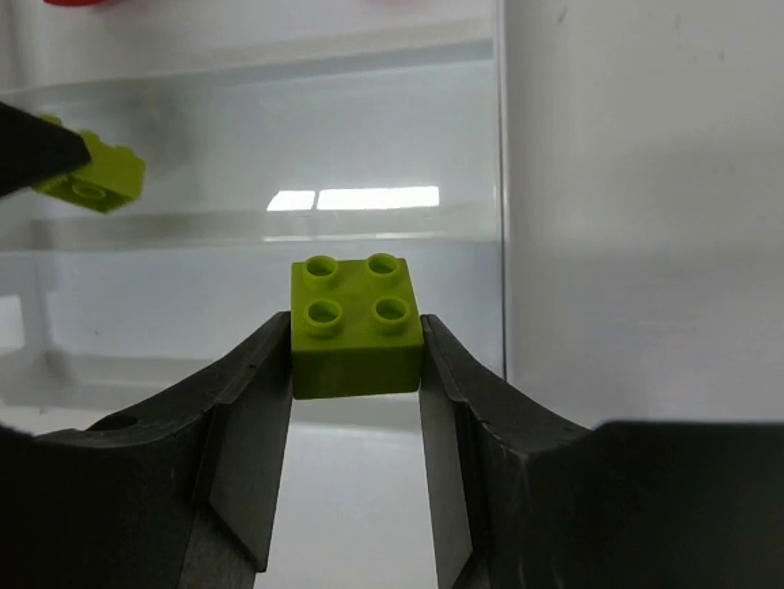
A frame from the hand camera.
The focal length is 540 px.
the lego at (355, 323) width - 3.1 centimetres
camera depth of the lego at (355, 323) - 12.9 centimetres
